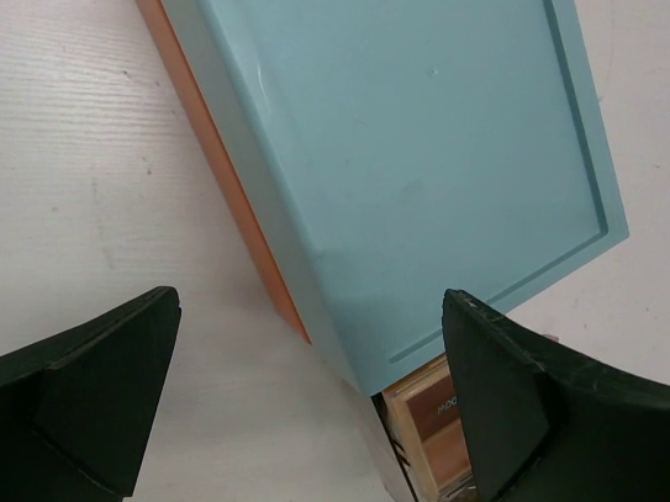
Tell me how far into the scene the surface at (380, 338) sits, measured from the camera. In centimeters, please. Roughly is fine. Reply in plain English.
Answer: Seen from the camera, the surface at (380, 338) lies at a depth of 20 centimeters.
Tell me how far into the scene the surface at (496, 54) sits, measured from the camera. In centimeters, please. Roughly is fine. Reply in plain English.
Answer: Seen from the camera, the surface at (496, 54) lies at a depth of 21 centimeters.
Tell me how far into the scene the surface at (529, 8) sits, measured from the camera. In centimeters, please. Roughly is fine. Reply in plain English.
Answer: Seen from the camera, the surface at (529, 8) lies at a depth of 21 centimeters.
